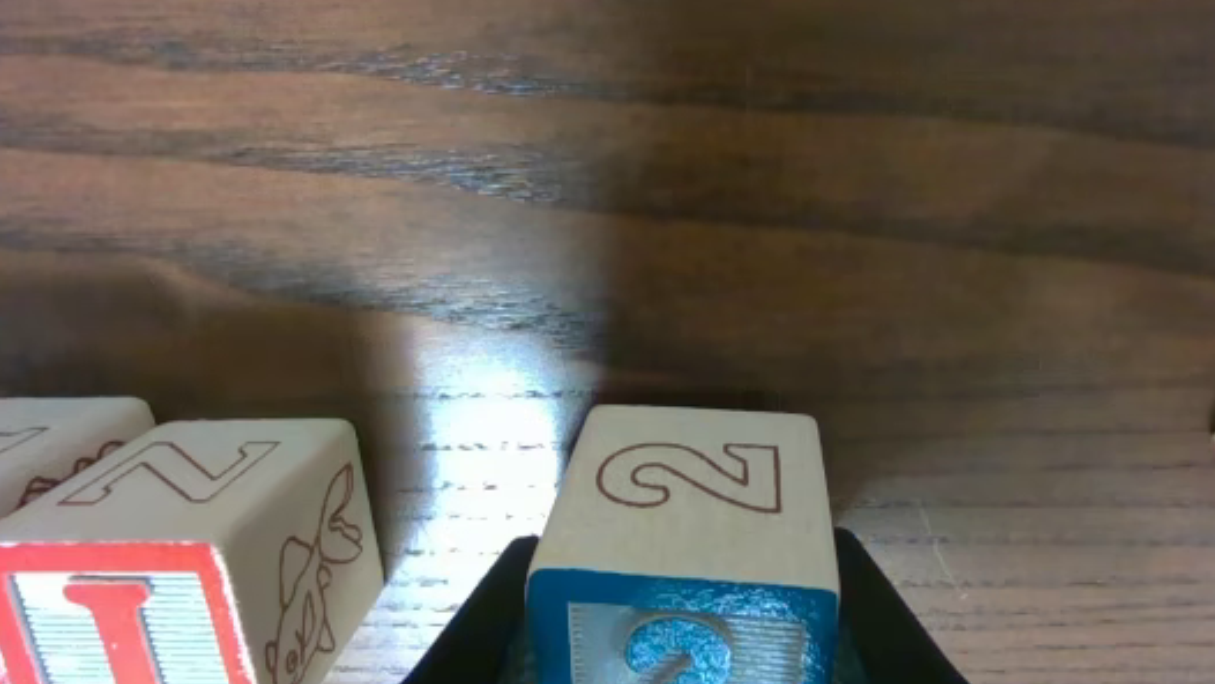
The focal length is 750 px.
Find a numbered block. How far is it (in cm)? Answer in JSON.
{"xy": [684, 560], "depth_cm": 7.1}
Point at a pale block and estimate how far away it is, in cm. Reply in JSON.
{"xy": [12, 444], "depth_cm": 9.2}
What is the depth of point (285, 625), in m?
0.09
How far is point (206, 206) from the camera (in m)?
0.10
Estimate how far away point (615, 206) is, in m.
0.09
